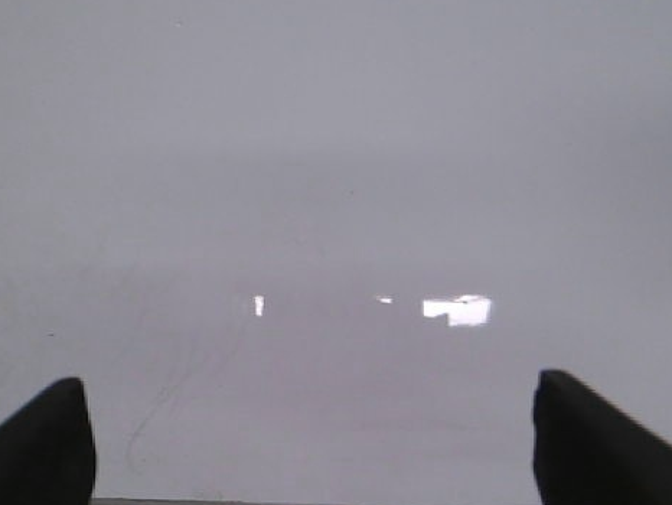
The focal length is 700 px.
<question>Farther one, pixel x=623, y=504 or pixel x=75, y=264? Tell me briefly.</question>
<answer>For pixel x=623, y=504 versus pixel x=75, y=264, the deeper object is pixel x=75, y=264.</answer>
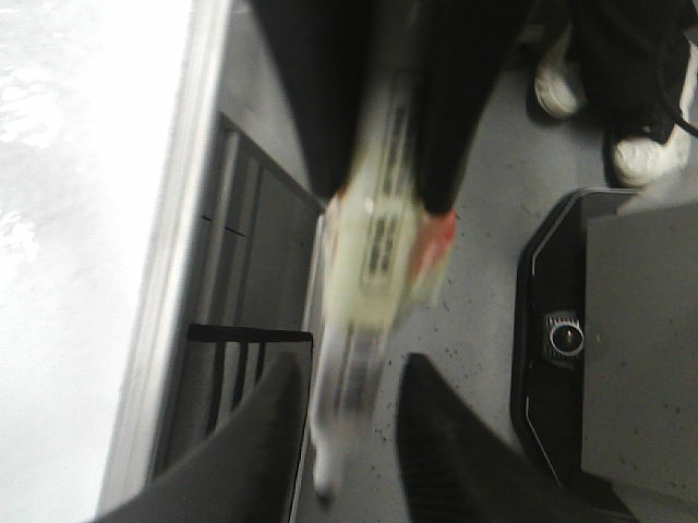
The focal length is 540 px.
<question>Farther one, pixel x=557, y=430 or pixel x=52, y=226? Tell me briefly.</question>
<answer>For pixel x=557, y=430 versus pixel x=52, y=226, the deeper object is pixel x=557, y=430.</answer>
